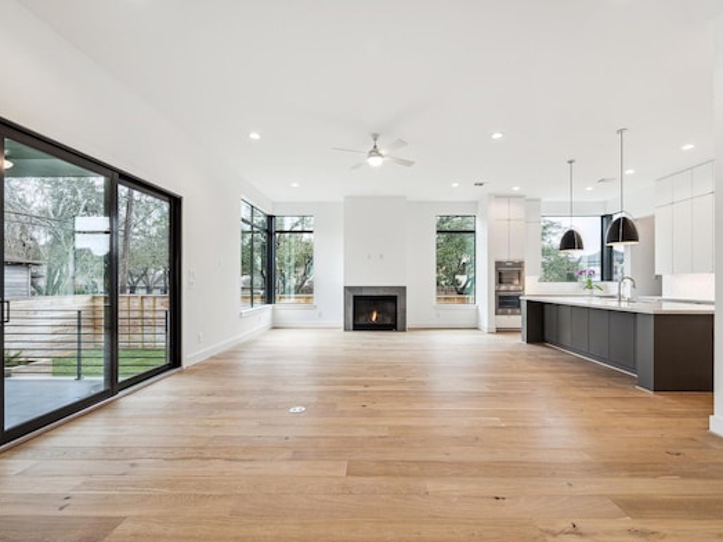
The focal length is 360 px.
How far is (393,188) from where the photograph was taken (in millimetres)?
7485

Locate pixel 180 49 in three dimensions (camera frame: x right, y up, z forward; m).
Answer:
(-1.45, 1.79, 2.98)

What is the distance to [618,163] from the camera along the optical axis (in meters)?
5.62

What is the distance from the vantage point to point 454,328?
8.46m

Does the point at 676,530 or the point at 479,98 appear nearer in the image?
the point at 676,530

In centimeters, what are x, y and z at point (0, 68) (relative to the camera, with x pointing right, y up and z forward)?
(-230, 130, 241)

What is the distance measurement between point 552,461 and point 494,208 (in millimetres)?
6559

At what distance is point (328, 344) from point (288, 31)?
480 cm

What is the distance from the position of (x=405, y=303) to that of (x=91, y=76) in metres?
6.47

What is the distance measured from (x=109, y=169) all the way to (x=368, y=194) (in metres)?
5.22

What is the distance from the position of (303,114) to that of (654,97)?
3.63 meters

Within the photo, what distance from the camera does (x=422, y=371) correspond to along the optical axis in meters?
4.46

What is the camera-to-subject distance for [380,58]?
3030mm

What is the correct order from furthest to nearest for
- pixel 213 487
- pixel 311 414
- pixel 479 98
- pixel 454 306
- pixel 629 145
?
pixel 454 306
pixel 629 145
pixel 479 98
pixel 311 414
pixel 213 487

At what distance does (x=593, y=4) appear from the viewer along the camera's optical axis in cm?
237

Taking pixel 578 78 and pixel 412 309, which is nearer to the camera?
pixel 578 78

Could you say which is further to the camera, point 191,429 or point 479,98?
point 479,98

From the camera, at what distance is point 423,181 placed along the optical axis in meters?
6.92

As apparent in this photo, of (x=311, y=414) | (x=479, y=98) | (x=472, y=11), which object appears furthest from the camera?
(x=479, y=98)

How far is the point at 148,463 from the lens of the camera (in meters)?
2.24

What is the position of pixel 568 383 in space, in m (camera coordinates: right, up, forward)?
(2.24, -1.22, 3.84)

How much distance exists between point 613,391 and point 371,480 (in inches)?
114

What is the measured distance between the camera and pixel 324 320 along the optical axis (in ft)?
28.3
